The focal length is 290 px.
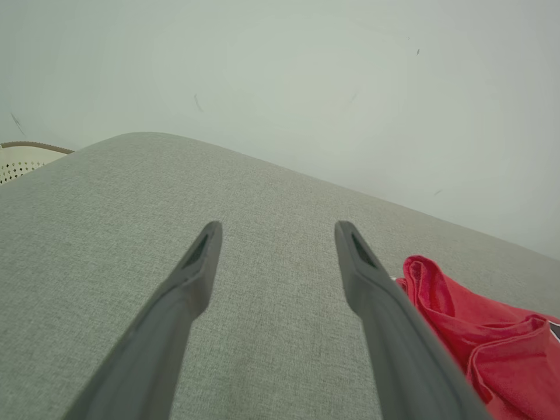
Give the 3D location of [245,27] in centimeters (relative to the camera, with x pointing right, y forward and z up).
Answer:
(-6.5, 50.7, 33.6)

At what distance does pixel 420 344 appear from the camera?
62 millimetres

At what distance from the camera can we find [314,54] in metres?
0.52

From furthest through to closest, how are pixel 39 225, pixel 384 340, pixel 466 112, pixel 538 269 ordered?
pixel 466 112, pixel 538 269, pixel 39 225, pixel 384 340

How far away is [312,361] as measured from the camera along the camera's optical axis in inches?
7.51

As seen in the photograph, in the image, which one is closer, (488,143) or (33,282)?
(33,282)

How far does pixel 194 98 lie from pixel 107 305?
491mm

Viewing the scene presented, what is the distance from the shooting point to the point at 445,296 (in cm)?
21.9

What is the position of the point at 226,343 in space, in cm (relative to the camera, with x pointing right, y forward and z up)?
(-3.5, 18.5, -8.7)

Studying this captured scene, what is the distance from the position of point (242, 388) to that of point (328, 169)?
1.659 ft

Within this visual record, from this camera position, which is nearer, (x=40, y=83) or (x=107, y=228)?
(x=107, y=228)

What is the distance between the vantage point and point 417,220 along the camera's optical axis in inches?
16.51

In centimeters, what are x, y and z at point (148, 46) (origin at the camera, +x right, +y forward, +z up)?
(-25.8, 53.2, 31.9)

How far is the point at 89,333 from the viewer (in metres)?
0.17

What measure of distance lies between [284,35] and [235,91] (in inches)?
5.47

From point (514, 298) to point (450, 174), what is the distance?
35.3 centimetres

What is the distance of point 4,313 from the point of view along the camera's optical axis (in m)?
0.16

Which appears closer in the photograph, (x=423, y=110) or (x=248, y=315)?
(x=248, y=315)

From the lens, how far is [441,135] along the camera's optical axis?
1.858 ft

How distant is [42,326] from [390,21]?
0.62 m

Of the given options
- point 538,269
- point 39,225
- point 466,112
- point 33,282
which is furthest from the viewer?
point 466,112

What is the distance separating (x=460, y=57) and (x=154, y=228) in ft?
1.92

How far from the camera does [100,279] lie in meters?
0.20
